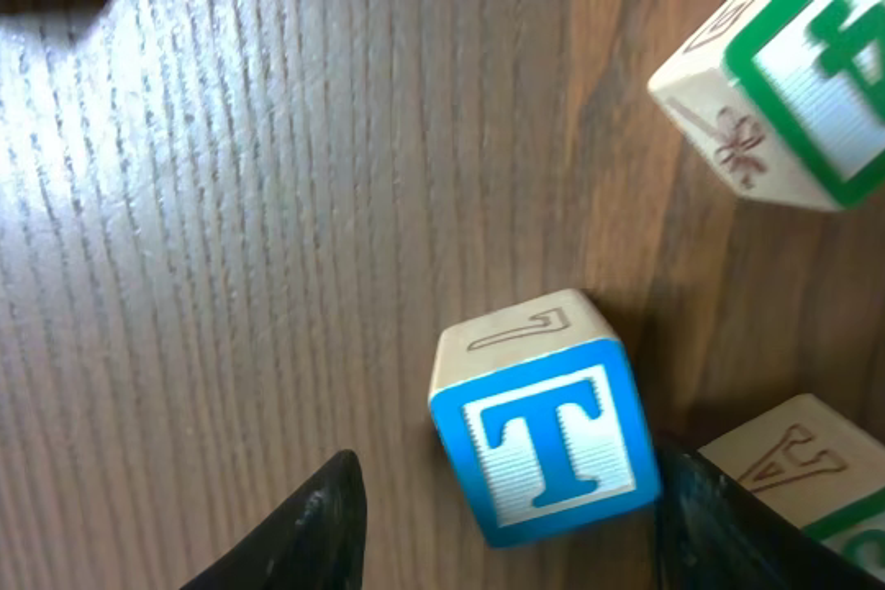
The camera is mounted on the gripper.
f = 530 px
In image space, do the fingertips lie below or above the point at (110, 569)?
In the picture, the fingertips are above the point at (110, 569).
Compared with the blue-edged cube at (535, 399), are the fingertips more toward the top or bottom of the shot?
The fingertips are nearer the bottom of the shot than the blue-edged cube at (535, 399).
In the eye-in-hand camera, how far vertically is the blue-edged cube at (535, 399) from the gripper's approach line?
Estimate: 2.3 cm up.
